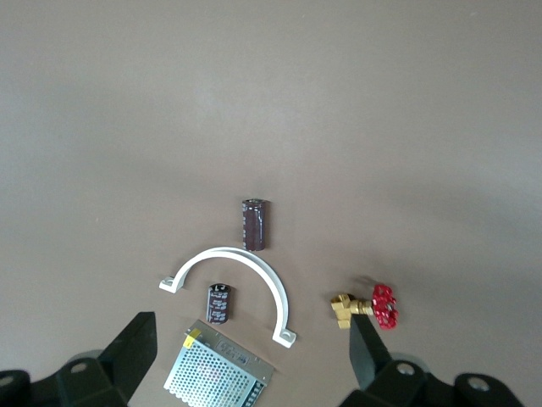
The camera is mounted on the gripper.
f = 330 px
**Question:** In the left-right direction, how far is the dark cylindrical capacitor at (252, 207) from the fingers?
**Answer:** Left by 1.6 cm.

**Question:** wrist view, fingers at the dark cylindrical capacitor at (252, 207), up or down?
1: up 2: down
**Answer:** 1

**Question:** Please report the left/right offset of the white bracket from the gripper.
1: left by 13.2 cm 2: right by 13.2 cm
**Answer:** 1

